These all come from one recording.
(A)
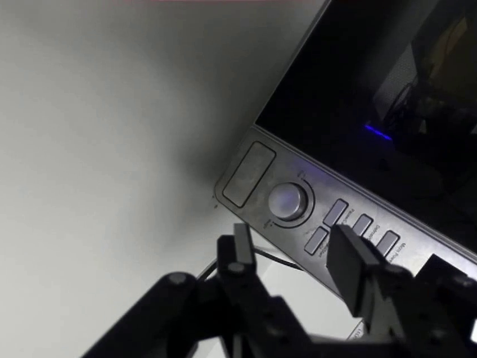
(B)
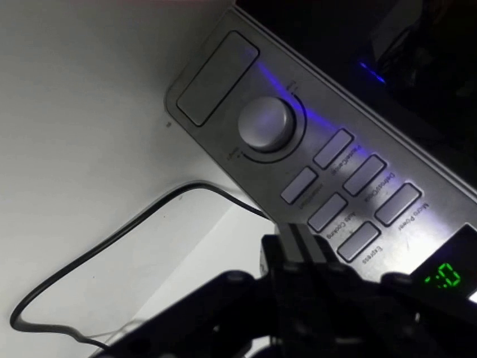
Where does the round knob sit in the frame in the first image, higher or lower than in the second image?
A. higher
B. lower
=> B. lower
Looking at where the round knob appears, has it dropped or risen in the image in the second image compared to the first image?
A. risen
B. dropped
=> A. risen
